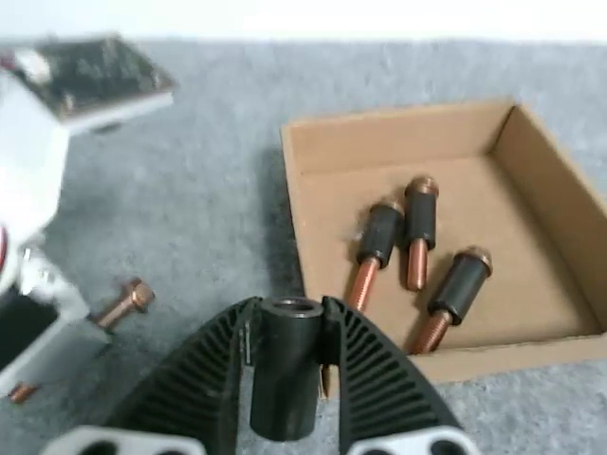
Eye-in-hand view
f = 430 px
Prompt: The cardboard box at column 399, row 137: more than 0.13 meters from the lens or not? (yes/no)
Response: Yes

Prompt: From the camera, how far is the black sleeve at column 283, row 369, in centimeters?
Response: Looks like 10.8 centimeters.

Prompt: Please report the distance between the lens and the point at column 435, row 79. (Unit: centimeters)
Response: The camera is 36.6 centimeters from the point at column 435, row 79.

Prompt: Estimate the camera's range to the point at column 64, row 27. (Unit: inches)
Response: Approximately 16.1 inches.

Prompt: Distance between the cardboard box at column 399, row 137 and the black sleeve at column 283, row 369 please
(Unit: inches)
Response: About 8.0 inches.

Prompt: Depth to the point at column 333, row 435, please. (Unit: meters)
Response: Close to 0.181 meters.

